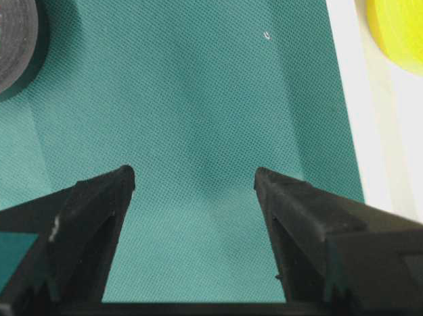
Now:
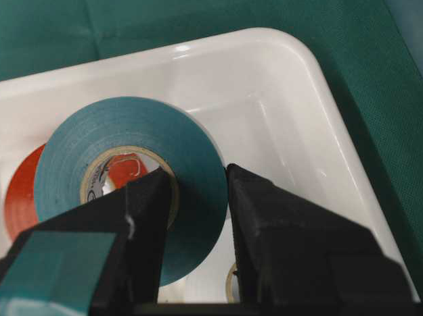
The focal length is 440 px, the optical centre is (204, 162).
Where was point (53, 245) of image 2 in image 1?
on the gripper
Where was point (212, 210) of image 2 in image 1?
moved
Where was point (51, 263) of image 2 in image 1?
on the gripper
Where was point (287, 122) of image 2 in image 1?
out of view
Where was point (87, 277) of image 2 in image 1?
on the gripper
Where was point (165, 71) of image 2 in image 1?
out of view
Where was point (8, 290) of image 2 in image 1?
on the gripper
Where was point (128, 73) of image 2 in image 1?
out of view
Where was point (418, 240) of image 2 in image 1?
out of view
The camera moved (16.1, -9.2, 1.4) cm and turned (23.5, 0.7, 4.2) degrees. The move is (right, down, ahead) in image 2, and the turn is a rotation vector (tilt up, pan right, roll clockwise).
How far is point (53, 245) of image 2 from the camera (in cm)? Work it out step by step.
Same point in image 1: it moves with the camera, so can't triangulate
Estimated depth ~ 8.2 cm
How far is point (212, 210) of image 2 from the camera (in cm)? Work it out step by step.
Same point in image 1: it moved, so can't triangulate
Estimated depth ~ 14.1 cm
